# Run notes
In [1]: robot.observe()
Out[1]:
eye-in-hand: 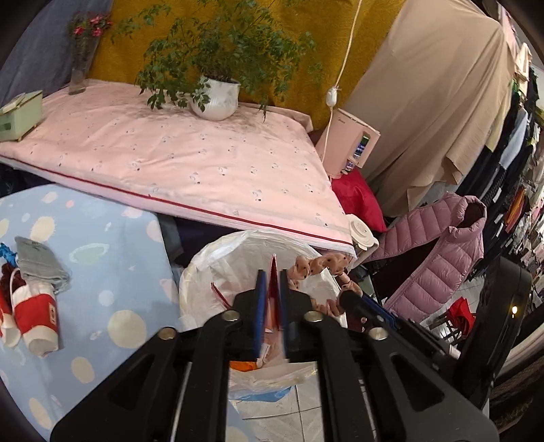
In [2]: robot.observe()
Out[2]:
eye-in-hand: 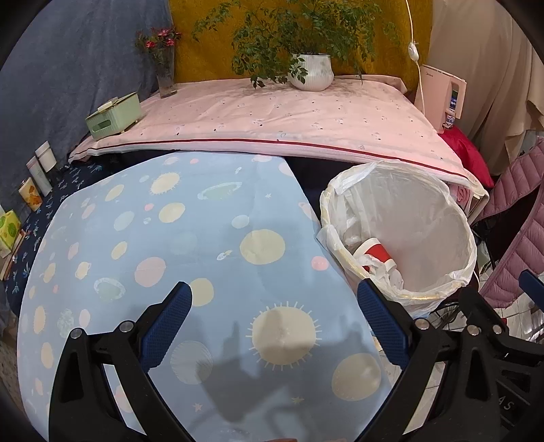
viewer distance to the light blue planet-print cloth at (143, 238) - 0.270 m
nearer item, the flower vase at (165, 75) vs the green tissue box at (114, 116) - the green tissue box
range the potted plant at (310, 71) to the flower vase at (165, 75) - 0.758 m
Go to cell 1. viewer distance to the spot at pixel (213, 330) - 0.066 m
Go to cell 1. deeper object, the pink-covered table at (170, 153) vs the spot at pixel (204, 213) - the pink-covered table at (170, 153)
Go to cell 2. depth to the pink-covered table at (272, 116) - 0.447 m
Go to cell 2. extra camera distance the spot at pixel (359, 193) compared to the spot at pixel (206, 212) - 0.049 m
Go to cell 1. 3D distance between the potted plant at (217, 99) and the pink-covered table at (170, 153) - 0.267 m
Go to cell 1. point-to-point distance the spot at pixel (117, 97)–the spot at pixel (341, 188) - 0.961 m
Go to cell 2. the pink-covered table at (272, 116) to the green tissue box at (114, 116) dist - 0.509 m
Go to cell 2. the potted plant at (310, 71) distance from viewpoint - 0.549 m
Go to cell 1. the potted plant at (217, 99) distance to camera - 0.542 m
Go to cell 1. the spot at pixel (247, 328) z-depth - 0.073 m
